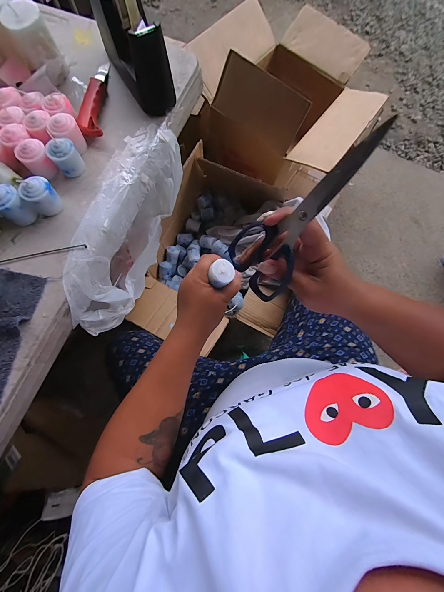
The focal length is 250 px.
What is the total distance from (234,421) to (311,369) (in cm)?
12.2

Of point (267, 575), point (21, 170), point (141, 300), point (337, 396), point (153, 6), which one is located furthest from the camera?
point (153, 6)

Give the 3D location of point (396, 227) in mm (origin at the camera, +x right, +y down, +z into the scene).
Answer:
(849, -336, 1233)

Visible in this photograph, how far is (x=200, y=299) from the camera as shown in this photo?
0.332 meters

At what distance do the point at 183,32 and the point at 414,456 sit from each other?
228.7 centimetres

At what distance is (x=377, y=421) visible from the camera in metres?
0.202

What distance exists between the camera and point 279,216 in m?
0.226

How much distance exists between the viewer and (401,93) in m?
1.459

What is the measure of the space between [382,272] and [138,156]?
1.147 meters

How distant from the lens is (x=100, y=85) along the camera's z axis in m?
0.409

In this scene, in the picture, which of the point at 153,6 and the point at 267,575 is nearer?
the point at 267,575

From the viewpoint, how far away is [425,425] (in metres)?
0.184

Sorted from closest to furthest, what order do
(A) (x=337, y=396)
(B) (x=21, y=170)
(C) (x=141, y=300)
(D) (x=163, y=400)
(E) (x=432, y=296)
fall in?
(A) (x=337, y=396) < (D) (x=163, y=400) < (B) (x=21, y=170) < (C) (x=141, y=300) < (E) (x=432, y=296)

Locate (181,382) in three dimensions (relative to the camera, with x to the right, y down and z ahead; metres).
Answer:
(-0.052, 0.111, 0.323)

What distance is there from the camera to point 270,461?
0.191m

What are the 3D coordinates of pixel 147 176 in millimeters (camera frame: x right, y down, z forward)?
(-119, -190, 404)

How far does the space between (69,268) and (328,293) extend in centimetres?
32.5

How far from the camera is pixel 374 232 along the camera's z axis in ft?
3.981

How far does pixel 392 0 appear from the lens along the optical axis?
5.373ft

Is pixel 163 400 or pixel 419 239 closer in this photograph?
pixel 163 400

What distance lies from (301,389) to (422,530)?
4.79 inches

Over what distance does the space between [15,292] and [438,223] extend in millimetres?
1667
